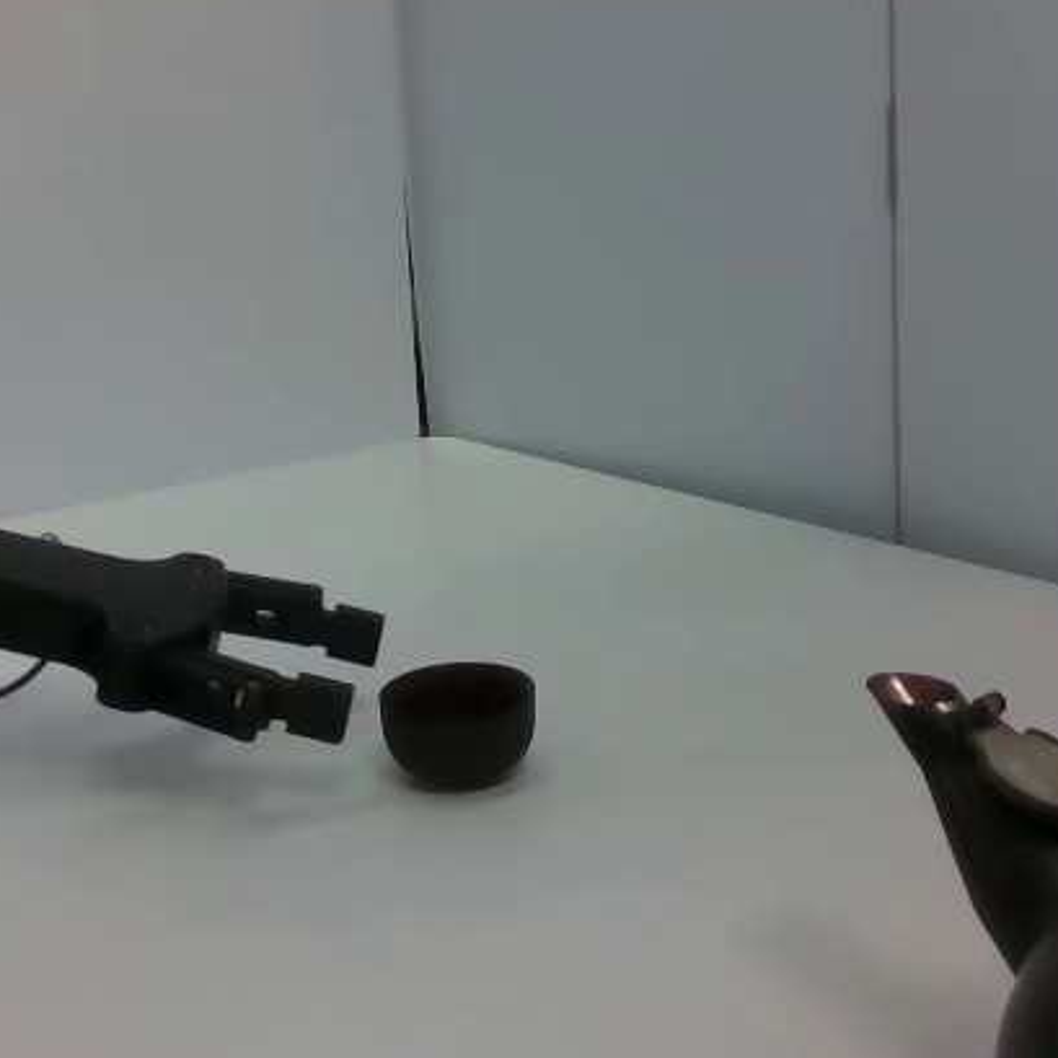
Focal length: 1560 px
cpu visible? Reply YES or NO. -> NO
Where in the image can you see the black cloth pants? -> I'd need a view that shows the black cloth pants, and this one doesn't.
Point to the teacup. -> (x=464, y=723)
